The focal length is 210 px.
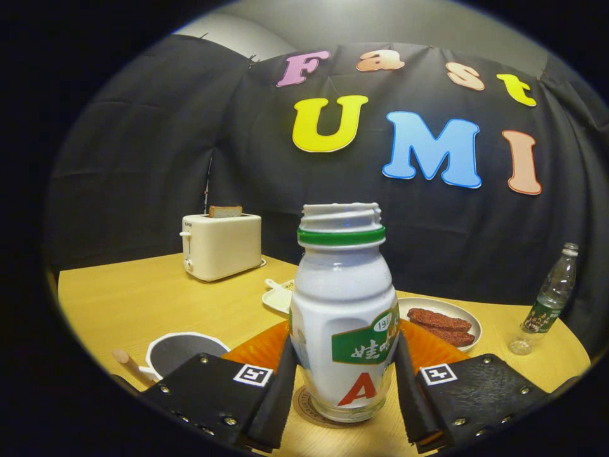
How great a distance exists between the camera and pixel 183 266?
0.558m

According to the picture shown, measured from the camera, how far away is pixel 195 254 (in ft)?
1.510

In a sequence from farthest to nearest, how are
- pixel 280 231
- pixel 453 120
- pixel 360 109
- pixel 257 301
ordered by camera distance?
pixel 280 231, pixel 360 109, pixel 453 120, pixel 257 301

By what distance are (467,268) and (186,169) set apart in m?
1.433

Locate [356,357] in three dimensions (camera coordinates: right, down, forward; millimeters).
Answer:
(21, 70, 78)

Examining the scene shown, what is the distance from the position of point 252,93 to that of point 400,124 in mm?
1056

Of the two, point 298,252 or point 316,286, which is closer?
point 316,286

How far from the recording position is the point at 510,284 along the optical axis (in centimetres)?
42.6

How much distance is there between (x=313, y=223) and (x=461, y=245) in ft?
2.201

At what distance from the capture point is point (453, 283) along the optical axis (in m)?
0.551

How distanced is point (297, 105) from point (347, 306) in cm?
109.7

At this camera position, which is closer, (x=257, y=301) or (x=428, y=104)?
(x=257, y=301)

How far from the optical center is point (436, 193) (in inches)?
22.57

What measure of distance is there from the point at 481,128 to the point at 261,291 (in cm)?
90.7

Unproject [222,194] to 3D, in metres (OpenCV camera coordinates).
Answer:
(-0.475, -0.221, 1.121)

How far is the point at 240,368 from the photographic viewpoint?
67 millimetres

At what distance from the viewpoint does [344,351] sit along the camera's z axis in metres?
0.079

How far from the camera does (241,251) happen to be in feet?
1.844

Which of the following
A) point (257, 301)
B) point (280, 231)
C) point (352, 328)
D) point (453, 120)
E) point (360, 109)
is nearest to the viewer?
point (352, 328)

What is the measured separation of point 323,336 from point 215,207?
1.841 ft

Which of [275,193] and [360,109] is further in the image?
[275,193]

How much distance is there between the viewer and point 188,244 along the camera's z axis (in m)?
0.471

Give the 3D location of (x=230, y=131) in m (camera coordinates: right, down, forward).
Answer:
(-0.514, -0.705, 1.156)
